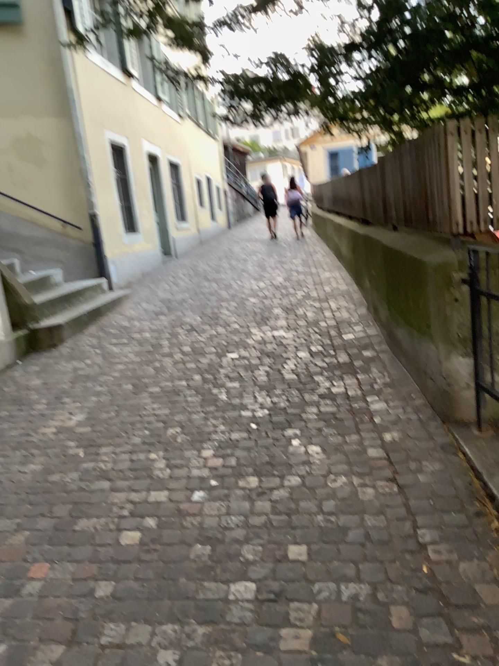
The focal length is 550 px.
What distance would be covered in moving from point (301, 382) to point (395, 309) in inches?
32.8

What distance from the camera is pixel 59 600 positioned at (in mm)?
1995

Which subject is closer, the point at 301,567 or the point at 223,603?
the point at 223,603

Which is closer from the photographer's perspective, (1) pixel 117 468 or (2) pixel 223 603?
(2) pixel 223 603

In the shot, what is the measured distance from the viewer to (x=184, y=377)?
13.7ft

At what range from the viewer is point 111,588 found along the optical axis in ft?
6.69

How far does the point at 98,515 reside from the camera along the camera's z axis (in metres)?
2.50

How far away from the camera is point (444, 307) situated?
9.78 ft

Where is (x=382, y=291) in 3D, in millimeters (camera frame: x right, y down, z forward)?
(1002, -302, 4195)

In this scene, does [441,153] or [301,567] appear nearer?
[301,567]

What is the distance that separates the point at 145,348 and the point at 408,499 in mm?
3102

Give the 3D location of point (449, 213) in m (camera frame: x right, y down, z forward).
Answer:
(1.06, -0.63, 2.93)

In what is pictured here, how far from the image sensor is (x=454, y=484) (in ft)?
8.12

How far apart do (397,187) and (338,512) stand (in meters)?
2.43

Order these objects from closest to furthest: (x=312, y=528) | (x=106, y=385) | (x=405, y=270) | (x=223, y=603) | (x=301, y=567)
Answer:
(x=223, y=603)
(x=301, y=567)
(x=312, y=528)
(x=405, y=270)
(x=106, y=385)

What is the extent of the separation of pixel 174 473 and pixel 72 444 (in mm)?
775

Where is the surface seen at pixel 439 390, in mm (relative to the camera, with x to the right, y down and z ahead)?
(1072, 336, 3127)

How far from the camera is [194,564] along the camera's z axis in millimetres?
2131

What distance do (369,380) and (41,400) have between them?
231 centimetres

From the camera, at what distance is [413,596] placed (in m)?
1.88

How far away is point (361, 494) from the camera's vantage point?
2490mm

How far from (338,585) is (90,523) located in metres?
1.13

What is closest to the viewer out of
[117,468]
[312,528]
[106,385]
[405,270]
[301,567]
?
[301,567]
